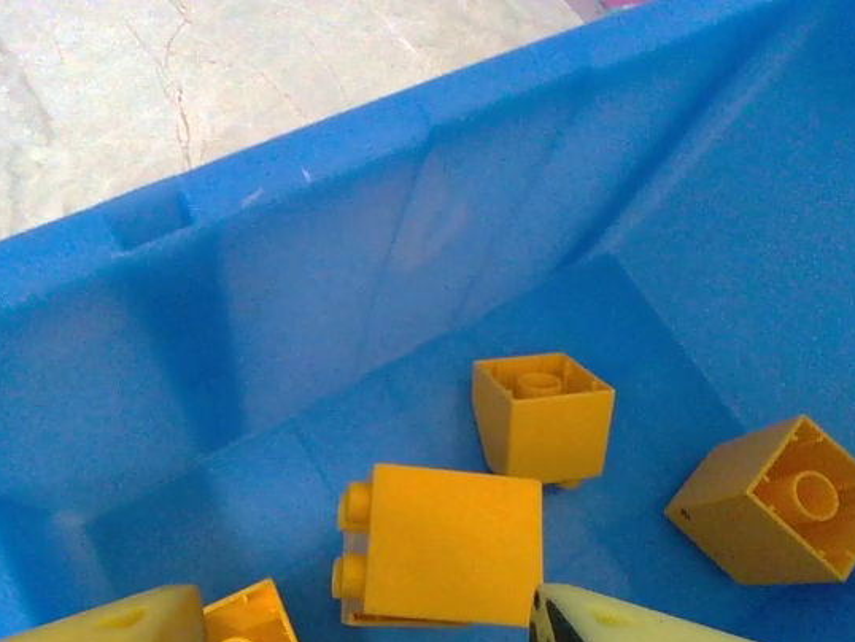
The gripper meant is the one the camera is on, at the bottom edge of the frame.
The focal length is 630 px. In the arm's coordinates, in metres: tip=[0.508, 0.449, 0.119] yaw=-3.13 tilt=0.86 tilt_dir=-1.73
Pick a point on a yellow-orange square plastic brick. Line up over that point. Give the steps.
Yellow-orange square plastic brick: pixel (776, 504)
Going straight down, the gripper lands at: (307, 627)
Gap right in the image: about 0.122 m
Gap up in the image: about 0.029 m
Image right, in the arm's axes = (cos(yaw), sin(yaw)) = (cos(-3.13), sin(-3.13)) = (-1.000, -0.012)
Image up, in the arm's axes = (-sin(yaw), cos(yaw)) = (0.012, -1.000)
Move = gap right * image right + gap up * image up = 0.122 * (-1.000, -0.012) + 0.029 * (0.012, -1.000) = (-0.122, -0.030) m
Target = tip + move = (0.508, 0.449) + (-0.122, -0.030) = (0.386, 0.419) m
Distance to move = sqrt((-0.122)^2 + (-0.030)^2) = 0.126 m
Lined up already (within 0.02 m)? 0.126 >= 0.02, so no
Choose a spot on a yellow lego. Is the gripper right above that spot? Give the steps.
Yellow lego: pixel (441, 544)
Going straight down, the gripper lands at: (307, 627)
Gap right in the image: about 0.023 m
Gap up in the image: about 0.016 m
Image right, in the arm's axes = (cos(yaw), sin(yaw)) = (cos(-3.13), sin(-3.13)) = (-1.000, -0.012)
Image up, in the arm's axes = (-sin(yaw), cos(yaw)) = (0.012, -1.000)
Move = gap right * image right + gap up * image up = 0.023 * (-1.000, -0.012) + 0.016 * (0.012, -1.000) = (-0.023, -0.016) m
Target = tip + move = (0.508, 0.449) + (-0.023, -0.016) = (0.485, 0.433) m
Distance to move = sqrt((-0.023)^2 + (-0.016)^2) = 0.028 m
Lined up (within 0.02 m)? 0.028 >= 0.02, so no
